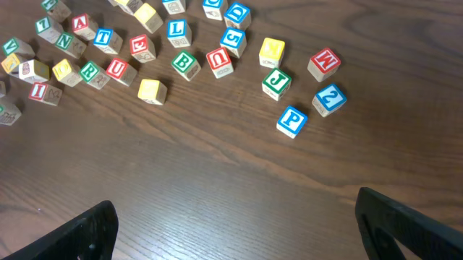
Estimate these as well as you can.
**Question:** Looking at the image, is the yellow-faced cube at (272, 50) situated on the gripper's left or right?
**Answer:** Right.

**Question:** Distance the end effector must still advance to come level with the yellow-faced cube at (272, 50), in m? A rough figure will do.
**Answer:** 0.28 meters.

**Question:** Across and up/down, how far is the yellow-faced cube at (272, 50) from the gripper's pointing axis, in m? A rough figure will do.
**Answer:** Right 0.06 meters, up 0.03 meters.

